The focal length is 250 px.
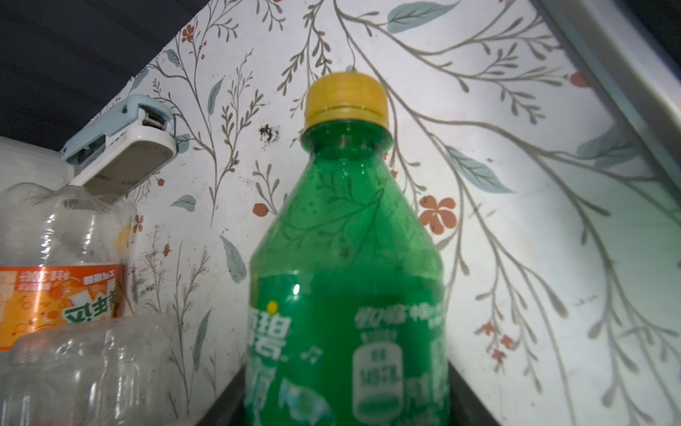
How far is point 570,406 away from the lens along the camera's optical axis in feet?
0.266

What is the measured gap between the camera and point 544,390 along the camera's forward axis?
0.277 ft

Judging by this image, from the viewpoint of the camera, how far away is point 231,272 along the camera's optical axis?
15.0 cm

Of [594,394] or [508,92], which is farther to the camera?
[508,92]

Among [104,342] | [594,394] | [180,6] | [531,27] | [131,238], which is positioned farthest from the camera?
[180,6]

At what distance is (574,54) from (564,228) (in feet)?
0.207

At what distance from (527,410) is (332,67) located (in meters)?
0.165

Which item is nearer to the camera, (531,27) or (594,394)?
(594,394)

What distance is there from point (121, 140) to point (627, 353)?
0.867ft

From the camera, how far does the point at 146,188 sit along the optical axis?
199 millimetres

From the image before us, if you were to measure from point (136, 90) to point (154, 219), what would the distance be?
0.121 m

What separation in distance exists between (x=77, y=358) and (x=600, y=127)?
23.4 centimetres

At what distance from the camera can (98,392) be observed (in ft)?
0.393

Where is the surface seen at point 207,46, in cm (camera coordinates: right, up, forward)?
(-10.0, 11.7, 19.1)

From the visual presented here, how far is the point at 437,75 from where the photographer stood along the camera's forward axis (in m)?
0.115

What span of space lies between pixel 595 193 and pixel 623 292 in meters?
0.032

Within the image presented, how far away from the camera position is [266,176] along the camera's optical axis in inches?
5.87

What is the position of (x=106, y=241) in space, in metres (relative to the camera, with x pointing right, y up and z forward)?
(-0.158, -0.018, 0.173)

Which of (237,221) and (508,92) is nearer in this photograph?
(508,92)

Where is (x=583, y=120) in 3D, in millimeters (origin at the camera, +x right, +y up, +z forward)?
(89, 32, 90)

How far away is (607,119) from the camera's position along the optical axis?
8.7 cm

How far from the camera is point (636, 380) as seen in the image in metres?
0.076

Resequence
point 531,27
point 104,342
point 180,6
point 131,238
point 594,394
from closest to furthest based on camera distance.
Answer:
point 594,394, point 531,27, point 104,342, point 131,238, point 180,6
